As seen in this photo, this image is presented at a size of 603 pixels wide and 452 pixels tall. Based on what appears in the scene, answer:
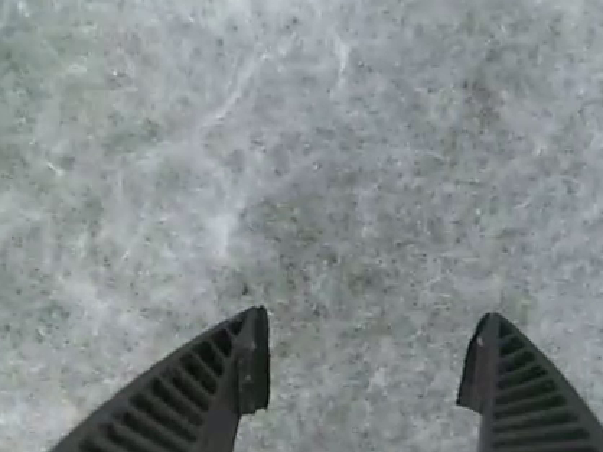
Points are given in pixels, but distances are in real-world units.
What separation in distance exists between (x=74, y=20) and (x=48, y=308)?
67 millimetres

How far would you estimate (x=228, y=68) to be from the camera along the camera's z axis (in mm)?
153

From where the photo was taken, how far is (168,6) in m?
0.152

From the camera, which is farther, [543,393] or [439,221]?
[439,221]

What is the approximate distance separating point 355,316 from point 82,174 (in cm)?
7.2

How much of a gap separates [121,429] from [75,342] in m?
0.065

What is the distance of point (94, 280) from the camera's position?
0.152 metres

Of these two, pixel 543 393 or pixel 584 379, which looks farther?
pixel 584 379

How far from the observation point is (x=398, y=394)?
0.157m

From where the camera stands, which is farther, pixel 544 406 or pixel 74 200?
pixel 74 200

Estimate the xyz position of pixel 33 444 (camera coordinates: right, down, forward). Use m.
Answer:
(-0.062, 0.050, 0.152)

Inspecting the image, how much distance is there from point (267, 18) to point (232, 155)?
0.109ft

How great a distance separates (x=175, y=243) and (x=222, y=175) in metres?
0.019

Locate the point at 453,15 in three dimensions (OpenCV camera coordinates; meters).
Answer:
(0.036, -0.050, 0.156)

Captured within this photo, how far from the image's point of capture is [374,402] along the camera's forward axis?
15.6 centimetres

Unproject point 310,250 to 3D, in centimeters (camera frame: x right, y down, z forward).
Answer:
(0.2, 0.6, 15.5)

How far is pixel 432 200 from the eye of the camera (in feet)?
0.516

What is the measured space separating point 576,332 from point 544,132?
4.9 cm

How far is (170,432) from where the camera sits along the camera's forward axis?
0.315 ft

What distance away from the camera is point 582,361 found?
0.159 meters

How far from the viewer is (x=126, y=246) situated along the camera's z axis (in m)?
0.153
